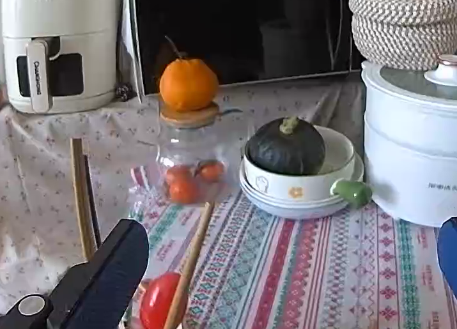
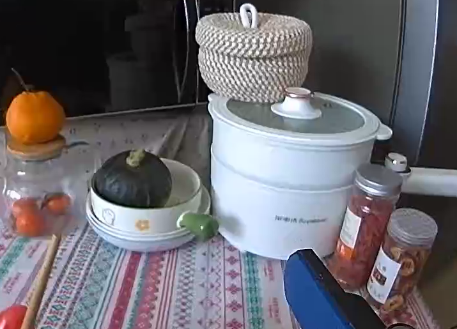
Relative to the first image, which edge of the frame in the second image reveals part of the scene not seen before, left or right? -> right
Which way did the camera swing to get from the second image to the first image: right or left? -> left
